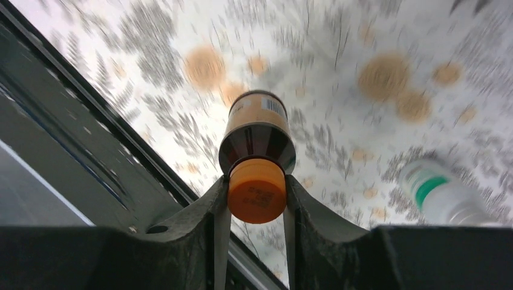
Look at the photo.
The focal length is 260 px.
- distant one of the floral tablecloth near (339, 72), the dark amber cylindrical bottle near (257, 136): The floral tablecloth.
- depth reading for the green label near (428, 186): 224 millimetres.
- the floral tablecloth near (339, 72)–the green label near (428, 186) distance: 129 millimetres.
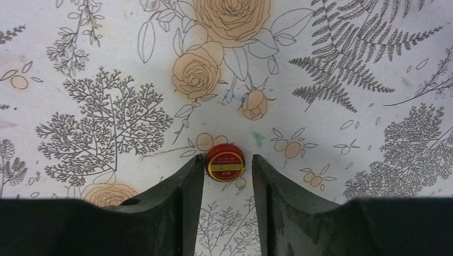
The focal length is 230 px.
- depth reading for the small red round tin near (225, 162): 147 millimetres.
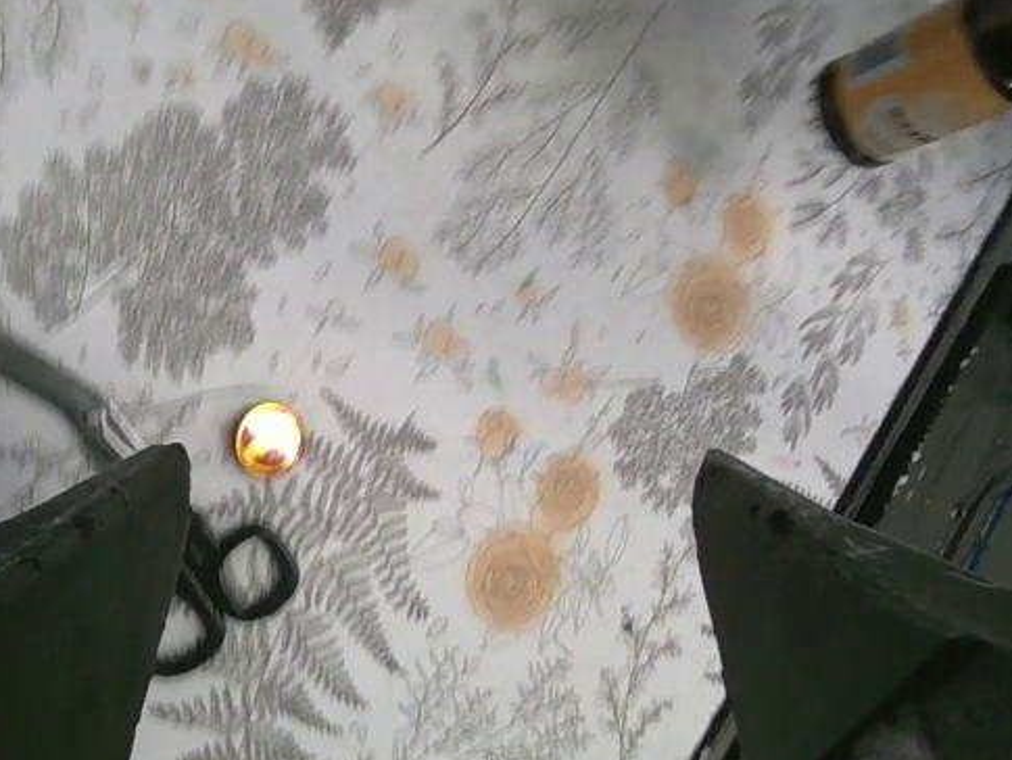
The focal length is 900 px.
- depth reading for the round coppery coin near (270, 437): 317 millimetres.
